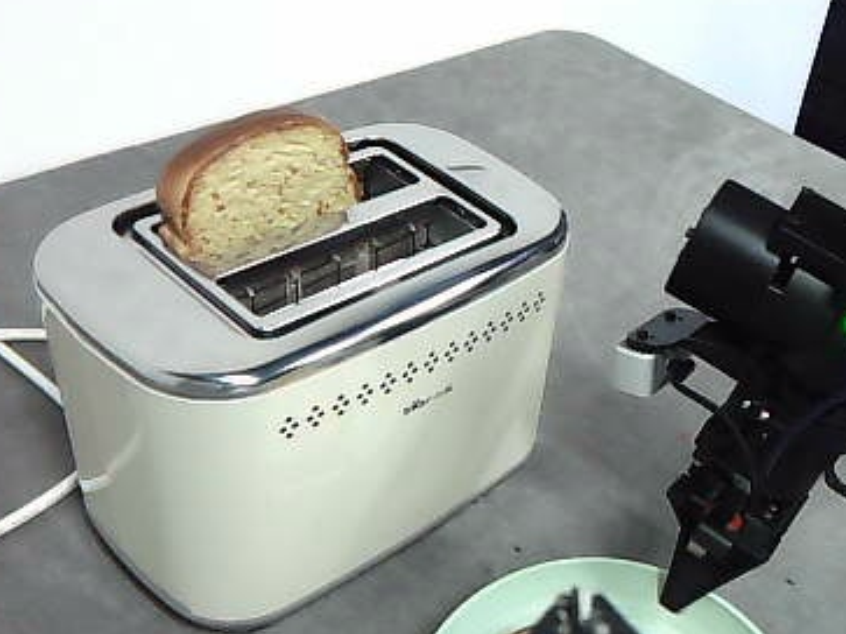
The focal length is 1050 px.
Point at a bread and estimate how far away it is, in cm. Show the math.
Position in the image: (250, 192)
Edge pixels: (163, 221), (346, 151)
Apparent size = sqrt((346 - 163)**2 + (221 - 151)**2) = 196 px
Physical size ~ 9.7 cm
Depth = focal length * physical size / apparent size = 1050 * 9.7 / 196 = 52.0 cm
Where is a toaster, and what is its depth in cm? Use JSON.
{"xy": [287, 413], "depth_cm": 45.6}
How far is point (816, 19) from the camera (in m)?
1.695
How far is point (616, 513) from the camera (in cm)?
65.4
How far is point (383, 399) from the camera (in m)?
0.497
